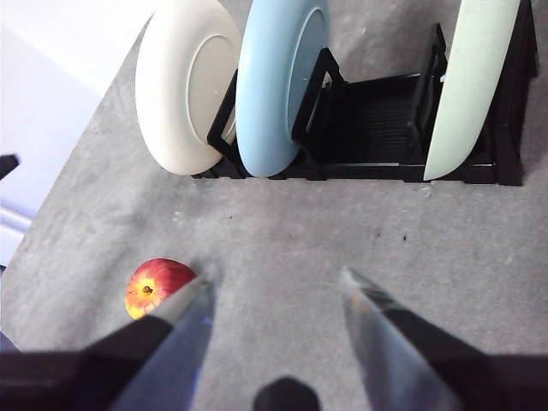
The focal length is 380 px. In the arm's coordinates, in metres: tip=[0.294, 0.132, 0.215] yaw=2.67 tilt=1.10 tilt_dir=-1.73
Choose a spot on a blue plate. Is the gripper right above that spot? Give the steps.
Blue plate: pixel (286, 34)
Spot straight below the gripper: (425, 390)
Error right in the picture ≈ -0.012 m
Error up in the picture ≈ 0.209 m
Picture right, in the arm's axes = (cos(yaw), sin(yaw)) = (cos(2.67), sin(2.67)) = (-0.891, 0.454)
Picture up, in the arm's axes = (-sin(yaw), cos(yaw)) = (-0.454, -0.891)
Move = error right * picture right + error up * picture up = -0.012 * (-0.891, 0.454) + 0.209 * (-0.454, -0.891) = (-0.084, -0.192) m
Target = tip + move = (0.294, 0.132) + (-0.084, -0.192) = (0.210, -0.060) m
Distance to move = sqrt((-0.084)^2 + (-0.192)^2) = 0.210 m
Lined up (within 0.02 m)? 0.210 >= 0.02, so no
